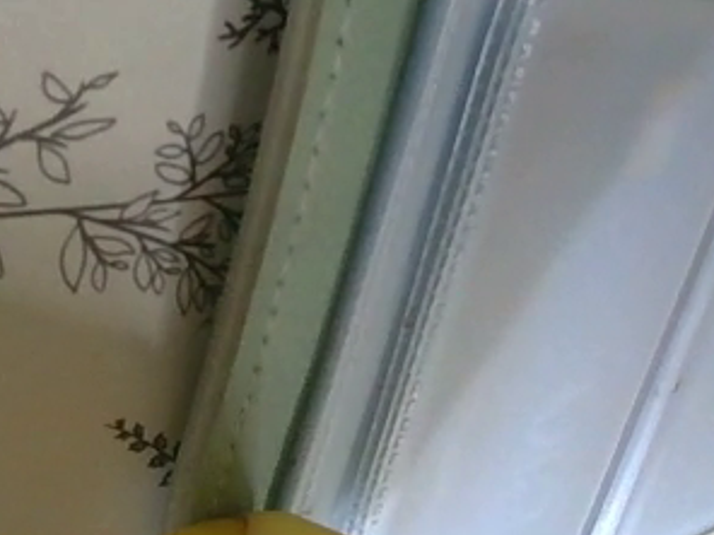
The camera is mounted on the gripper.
When the surface at (172, 128) and the surface at (568, 427) are compared by camera distance, the farther is the surface at (568, 427).
Seen from the camera, the surface at (370, 483) lies at a depth of 9.8 cm.
The surface at (10, 526) lies at roughly 8.0 cm from the camera.
The distance from the surface at (360, 189) to the surface at (10, 526) is 4.2 cm.
The distance from the camera to the surface at (360, 189) comes out to 8.1 cm.
Going straight from the surface at (172, 128) to the surface at (271, 32) covers 1.2 cm.
